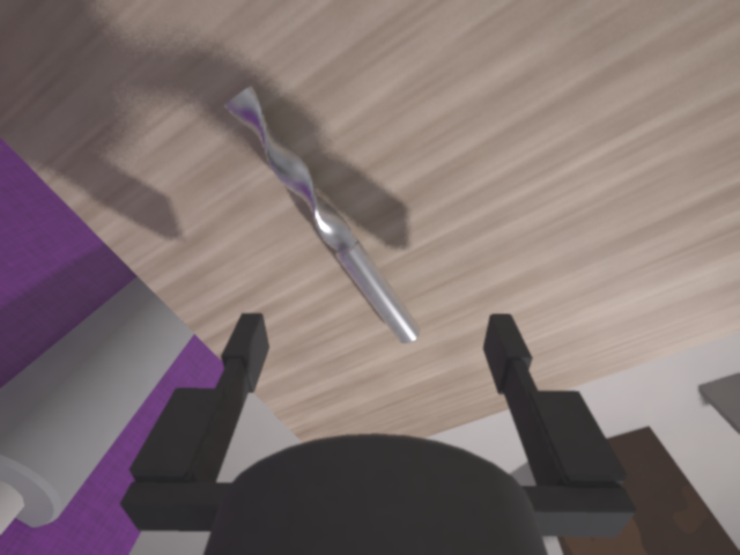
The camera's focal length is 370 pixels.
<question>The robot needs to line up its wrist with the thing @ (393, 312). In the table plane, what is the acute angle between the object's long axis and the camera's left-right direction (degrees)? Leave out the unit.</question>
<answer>57</answer>
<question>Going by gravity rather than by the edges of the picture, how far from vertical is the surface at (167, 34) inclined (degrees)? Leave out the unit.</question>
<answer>90</answer>
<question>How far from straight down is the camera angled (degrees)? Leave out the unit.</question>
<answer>29</answer>
